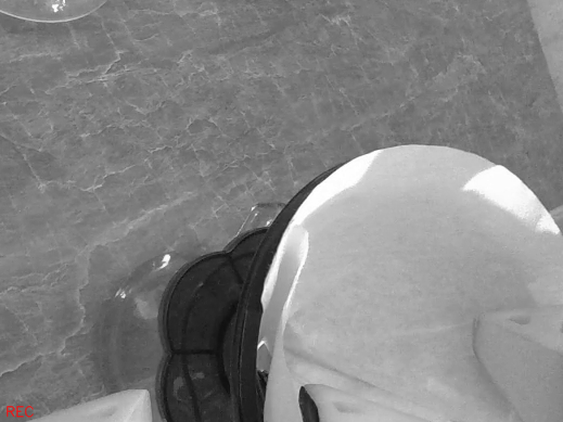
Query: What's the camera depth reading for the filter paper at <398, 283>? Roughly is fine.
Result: 0.12 m
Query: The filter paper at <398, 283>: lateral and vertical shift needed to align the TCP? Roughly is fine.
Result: 0.05 m to the right / 0.01 m up
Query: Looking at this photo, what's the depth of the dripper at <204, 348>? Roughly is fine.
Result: 0.15 m
